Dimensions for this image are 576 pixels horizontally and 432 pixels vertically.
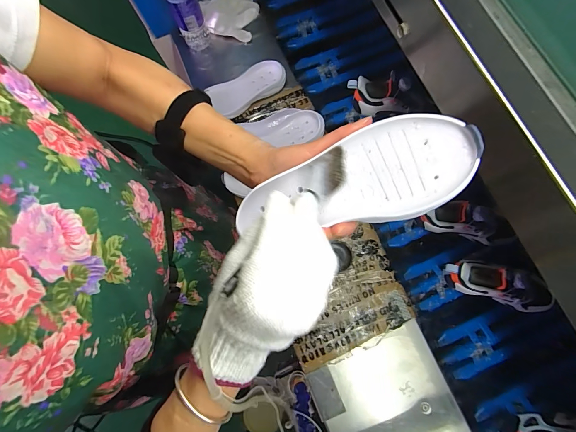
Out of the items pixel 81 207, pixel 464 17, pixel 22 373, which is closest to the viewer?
pixel 22 373

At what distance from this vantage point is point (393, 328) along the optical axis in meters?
0.578

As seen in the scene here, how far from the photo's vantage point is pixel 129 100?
1.091 ft

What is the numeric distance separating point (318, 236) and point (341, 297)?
0.394 m

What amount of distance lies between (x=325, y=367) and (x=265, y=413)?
0.156 meters

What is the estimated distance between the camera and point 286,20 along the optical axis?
0.772 metres

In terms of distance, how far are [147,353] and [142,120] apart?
0.249 m

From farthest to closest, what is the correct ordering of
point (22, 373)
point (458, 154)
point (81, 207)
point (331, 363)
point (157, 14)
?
1. point (157, 14)
2. point (331, 363)
3. point (458, 154)
4. point (81, 207)
5. point (22, 373)

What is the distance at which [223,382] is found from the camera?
24.1 centimetres

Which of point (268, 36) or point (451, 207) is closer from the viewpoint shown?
point (451, 207)

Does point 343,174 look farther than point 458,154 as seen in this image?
Yes

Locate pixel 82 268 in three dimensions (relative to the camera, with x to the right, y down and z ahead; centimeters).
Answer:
(-12.6, 3.2, 18.5)

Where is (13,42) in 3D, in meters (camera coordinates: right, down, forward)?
(-0.198, -0.125, 0.216)

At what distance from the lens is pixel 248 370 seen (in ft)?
0.810

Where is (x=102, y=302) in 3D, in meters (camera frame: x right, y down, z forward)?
(-0.123, 0.057, 0.199)

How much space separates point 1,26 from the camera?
20.4 cm

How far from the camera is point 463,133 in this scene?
0.234 m

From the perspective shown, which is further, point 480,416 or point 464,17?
point 480,416

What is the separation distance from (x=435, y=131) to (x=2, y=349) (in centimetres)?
30.4

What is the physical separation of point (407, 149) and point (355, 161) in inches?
1.83

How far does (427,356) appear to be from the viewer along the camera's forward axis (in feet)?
1.841

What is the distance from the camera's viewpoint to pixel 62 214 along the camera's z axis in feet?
0.573

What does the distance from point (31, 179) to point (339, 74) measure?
71.7cm
